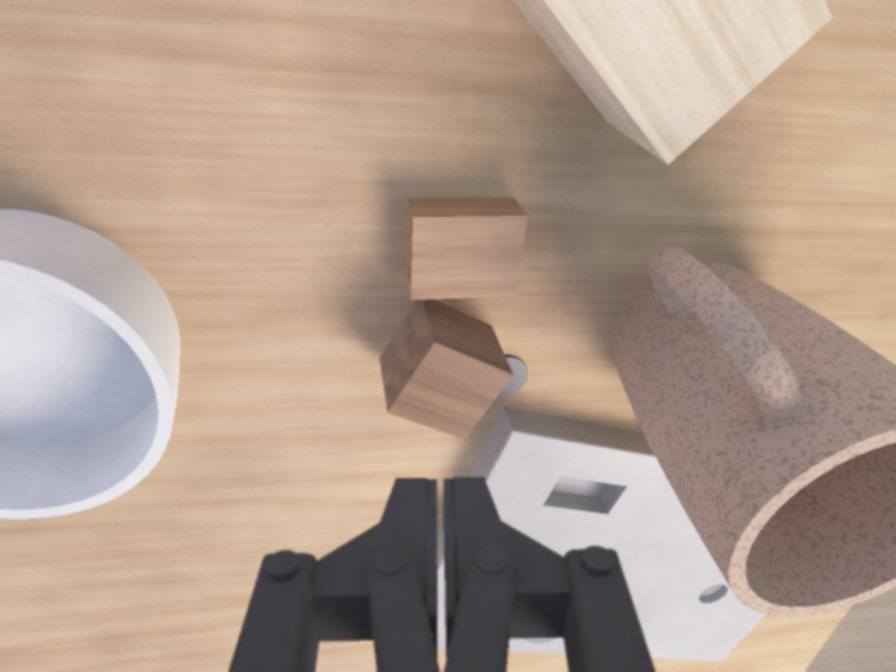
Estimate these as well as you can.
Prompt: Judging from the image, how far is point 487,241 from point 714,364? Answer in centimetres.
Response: 7.6

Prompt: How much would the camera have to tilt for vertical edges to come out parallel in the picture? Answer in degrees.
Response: 55

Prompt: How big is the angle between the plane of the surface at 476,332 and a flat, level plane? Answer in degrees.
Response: 90

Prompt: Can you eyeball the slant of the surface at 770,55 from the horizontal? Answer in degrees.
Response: 0

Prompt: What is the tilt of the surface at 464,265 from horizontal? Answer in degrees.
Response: 0

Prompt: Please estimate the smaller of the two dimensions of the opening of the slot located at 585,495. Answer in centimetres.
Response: 1.8

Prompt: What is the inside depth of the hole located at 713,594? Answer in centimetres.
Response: 0.5

